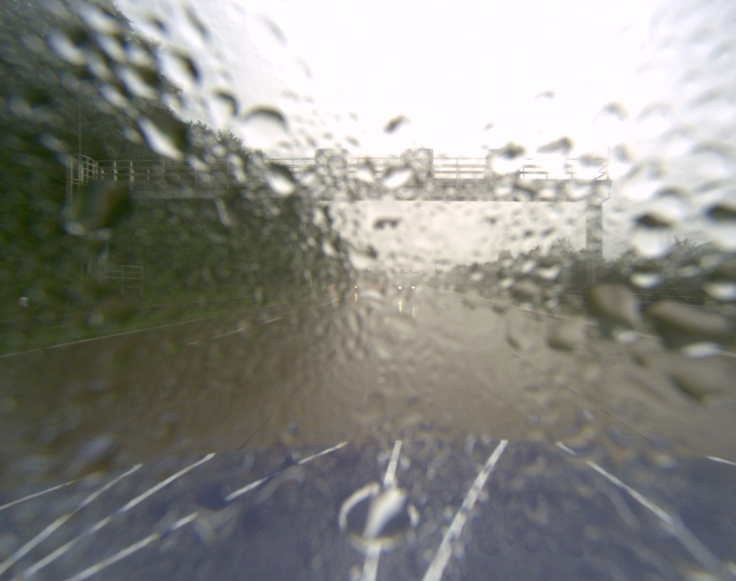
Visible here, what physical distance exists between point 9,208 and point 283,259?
22711 millimetres

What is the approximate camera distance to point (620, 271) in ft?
136

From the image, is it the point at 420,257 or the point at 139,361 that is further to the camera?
the point at 139,361

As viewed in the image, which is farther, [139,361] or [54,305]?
[54,305]

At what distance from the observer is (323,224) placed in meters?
79.7

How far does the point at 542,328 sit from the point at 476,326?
208cm

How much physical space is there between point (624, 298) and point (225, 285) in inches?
1097

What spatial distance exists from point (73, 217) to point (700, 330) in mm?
27178

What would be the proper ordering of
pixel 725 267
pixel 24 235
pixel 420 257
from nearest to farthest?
pixel 420 257 → pixel 24 235 → pixel 725 267

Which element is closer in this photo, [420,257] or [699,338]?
[420,257]

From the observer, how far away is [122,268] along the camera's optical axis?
61.2ft

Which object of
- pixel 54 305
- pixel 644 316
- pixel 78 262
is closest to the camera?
pixel 644 316

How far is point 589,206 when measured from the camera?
13336mm

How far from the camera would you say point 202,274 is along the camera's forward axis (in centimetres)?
2400

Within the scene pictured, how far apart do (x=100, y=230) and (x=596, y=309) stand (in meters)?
22.3

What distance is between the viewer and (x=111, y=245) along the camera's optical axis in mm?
18842

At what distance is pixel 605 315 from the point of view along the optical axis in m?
10.5

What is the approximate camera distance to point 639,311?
8.91 meters

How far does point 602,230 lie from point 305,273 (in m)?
36.4

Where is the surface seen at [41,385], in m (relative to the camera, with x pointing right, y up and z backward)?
(-5.65, -1.65, -6.15)

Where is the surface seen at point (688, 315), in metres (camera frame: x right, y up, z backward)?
(8.41, -0.65, -7.34)

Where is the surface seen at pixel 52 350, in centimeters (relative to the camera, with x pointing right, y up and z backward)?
(-858, -163, -962)

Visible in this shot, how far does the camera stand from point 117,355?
8.54 metres
